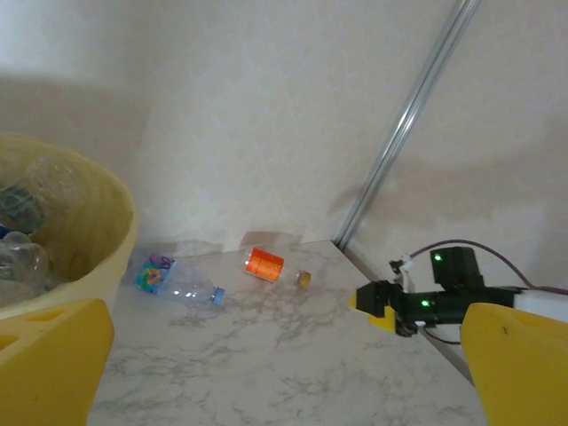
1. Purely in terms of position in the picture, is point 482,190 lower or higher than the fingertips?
higher
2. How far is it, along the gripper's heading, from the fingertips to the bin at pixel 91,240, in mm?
~259 mm
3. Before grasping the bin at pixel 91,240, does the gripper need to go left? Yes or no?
yes
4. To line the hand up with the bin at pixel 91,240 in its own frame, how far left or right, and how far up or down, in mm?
227 mm to the left / 153 mm down
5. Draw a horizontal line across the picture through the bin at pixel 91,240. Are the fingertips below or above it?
below
